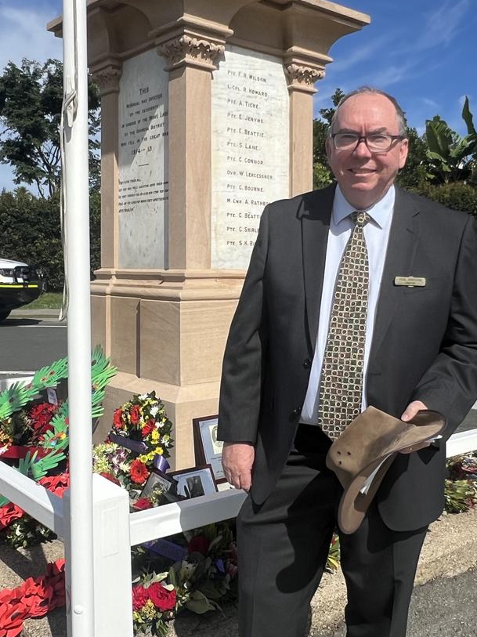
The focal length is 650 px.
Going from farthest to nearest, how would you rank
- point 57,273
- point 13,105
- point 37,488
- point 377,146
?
point 57,273 > point 13,105 > point 37,488 > point 377,146

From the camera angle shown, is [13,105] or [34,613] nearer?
[34,613]

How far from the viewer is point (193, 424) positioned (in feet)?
11.6

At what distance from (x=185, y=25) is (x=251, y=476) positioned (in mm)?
2721

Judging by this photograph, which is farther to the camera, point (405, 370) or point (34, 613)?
point (34, 613)

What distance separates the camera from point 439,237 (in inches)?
71.2

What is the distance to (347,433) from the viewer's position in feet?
5.23

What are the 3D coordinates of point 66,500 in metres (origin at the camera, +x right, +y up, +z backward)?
(-0.49, -0.52, -1.87)

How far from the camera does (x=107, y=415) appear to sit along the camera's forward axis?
13.6 feet

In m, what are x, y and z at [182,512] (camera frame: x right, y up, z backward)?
(-0.19, -0.64, -2.14)

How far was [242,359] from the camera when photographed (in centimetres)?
189

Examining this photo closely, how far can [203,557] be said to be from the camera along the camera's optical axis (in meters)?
2.55

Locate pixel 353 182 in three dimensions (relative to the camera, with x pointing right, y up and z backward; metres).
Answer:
(0.32, 0.37, -1.80)

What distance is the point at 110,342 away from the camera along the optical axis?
4329 mm

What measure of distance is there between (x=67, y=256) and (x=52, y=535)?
177 cm

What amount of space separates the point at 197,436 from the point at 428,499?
73.8 inches

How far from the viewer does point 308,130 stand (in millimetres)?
4255

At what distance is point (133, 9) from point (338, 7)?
1.30m

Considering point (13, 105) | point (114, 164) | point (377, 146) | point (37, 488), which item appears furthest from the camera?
point (13, 105)

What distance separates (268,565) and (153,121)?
299 centimetres

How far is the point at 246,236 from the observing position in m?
4.08

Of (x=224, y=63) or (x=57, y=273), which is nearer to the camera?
(x=224, y=63)

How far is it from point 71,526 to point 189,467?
1851mm
